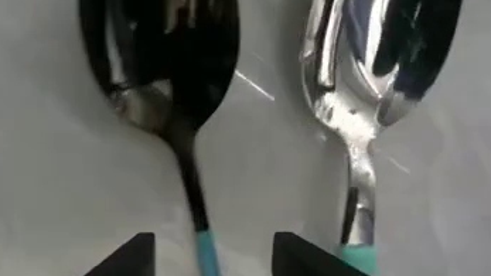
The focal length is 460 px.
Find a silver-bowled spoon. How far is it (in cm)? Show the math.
Pixel: (385, 12)
Edges: (300, 57), (426, 91)
Apparent size = sqrt((426 - 300)**2 + (91 - 57)**2) = 131 px
Real size ~ 3.3 cm
Distance = focal length * real size / apparent size = 460 * 3.3 / 131 = 11.6 cm
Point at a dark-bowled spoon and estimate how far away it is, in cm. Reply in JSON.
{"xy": [160, 12], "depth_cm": 9.9}
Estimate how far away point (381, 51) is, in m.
0.11
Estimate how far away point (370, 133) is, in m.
0.12
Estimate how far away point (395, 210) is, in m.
0.13
